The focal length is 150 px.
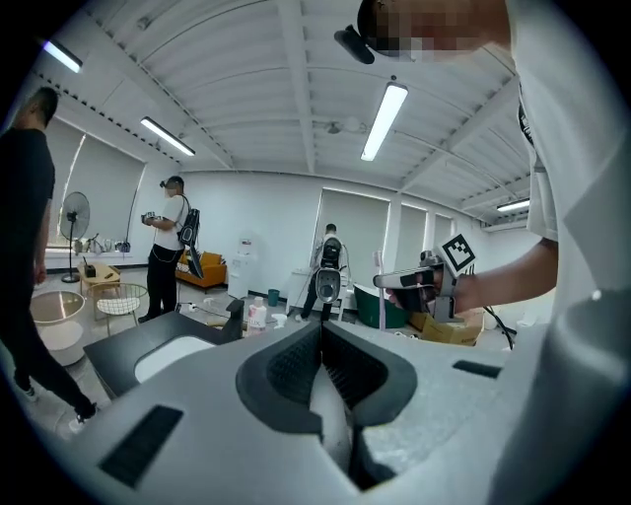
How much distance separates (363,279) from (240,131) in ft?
12.041

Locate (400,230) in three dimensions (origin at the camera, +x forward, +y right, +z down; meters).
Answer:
(3.064, 1.869, -0.441)

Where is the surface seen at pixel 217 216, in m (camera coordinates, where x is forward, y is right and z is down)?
(3.038, -2.316, -0.779)

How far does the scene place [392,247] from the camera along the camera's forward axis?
9.974ft

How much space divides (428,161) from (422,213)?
5.145 ft

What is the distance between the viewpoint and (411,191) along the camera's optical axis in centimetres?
275.7

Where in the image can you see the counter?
(148,340)

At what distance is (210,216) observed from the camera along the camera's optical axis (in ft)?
9.965

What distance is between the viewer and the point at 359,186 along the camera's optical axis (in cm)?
307.8

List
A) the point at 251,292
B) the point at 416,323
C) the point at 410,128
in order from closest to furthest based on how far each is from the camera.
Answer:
the point at 410,128, the point at 416,323, the point at 251,292

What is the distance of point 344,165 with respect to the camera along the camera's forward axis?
2667 millimetres

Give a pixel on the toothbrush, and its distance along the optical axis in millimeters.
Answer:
(379, 260), 297 millimeters

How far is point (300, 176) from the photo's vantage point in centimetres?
307.2

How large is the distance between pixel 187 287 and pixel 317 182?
3449 mm

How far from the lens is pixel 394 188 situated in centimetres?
279.1

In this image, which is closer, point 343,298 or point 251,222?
point 343,298

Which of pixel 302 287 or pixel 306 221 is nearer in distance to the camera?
pixel 302 287

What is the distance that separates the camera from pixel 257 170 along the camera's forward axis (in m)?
2.883

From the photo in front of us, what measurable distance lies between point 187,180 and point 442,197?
6.438m
